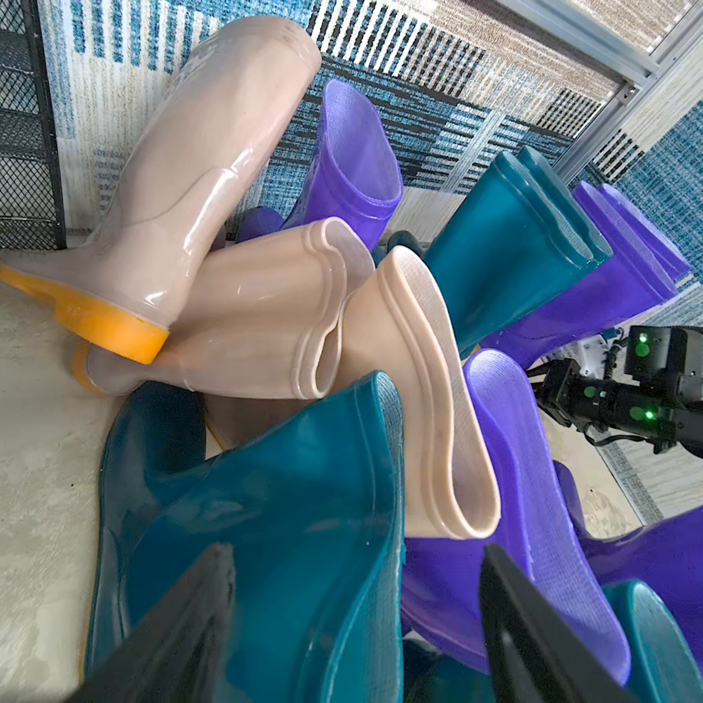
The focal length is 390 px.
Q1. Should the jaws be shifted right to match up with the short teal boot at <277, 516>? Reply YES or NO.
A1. NO

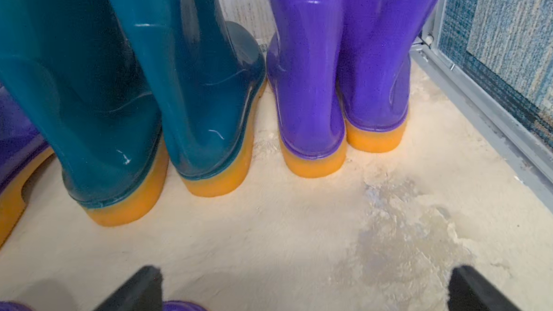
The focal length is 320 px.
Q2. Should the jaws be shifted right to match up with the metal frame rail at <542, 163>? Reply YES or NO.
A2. YES

